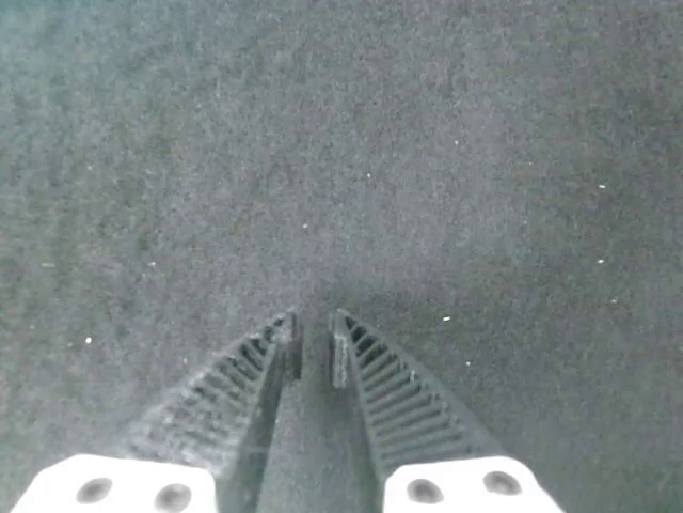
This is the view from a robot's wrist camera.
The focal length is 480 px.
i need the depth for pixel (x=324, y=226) 14.3 cm
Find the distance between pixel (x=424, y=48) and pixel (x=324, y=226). 6.4 cm
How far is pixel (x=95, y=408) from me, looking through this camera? 13.6 cm
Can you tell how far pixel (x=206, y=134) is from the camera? 14.4 cm
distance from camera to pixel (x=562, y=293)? 14.4 cm
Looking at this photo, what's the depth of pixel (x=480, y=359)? 14.2 cm
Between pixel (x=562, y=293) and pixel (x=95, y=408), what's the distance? 14.0 cm
